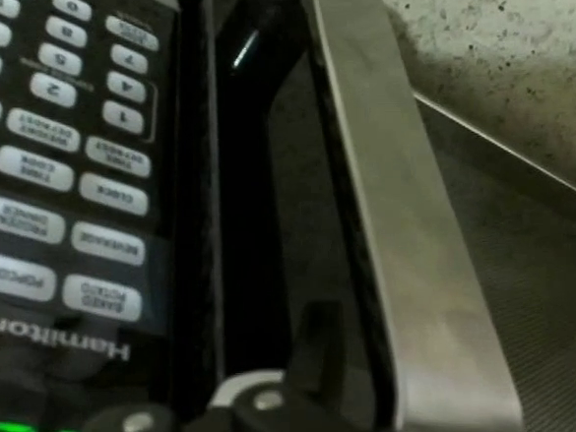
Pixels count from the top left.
| far object the keypad at column 16, row 157 vs the surface at column 170, row 87 | surface at column 170, row 87 |
| the surface at column 7, row 24 depth value (mm) | 211 |
| the surface at column 206, row 289 depth value (mm) | 172 |
| viewer distance to the surface at column 436, row 106 (mm) | 358 |
